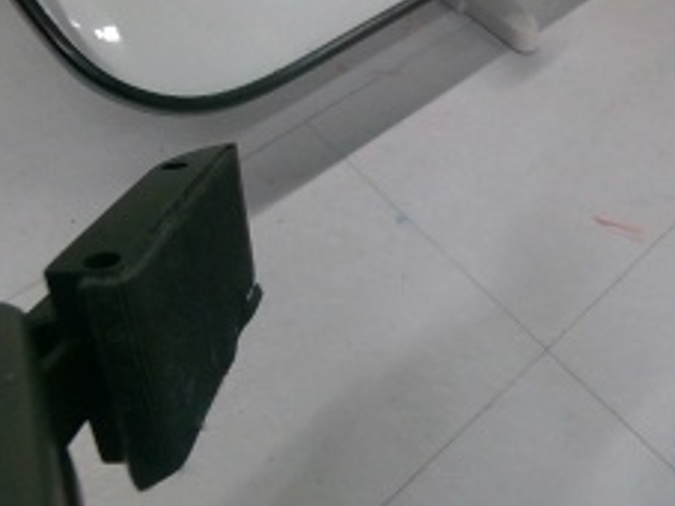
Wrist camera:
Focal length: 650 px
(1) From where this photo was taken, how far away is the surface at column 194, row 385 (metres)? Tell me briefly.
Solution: 0.09 meters, roughly.
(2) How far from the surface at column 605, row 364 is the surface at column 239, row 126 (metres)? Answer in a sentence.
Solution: I'd say 0.12 meters.
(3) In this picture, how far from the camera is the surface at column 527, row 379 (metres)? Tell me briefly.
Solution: Estimated at 0.14 meters.
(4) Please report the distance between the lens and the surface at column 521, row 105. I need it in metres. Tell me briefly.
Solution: Looks like 0.19 meters.
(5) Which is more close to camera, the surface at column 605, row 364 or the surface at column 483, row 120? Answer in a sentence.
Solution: It's the surface at column 605, row 364.
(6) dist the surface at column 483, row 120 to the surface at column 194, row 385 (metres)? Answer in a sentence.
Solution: I get 0.13 meters.
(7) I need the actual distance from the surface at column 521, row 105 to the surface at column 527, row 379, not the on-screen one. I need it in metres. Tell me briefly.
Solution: Looks like 0.09 meters.
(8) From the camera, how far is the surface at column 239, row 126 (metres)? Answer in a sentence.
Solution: The surface at column 239, row 126 sits about 0.19 meters away.
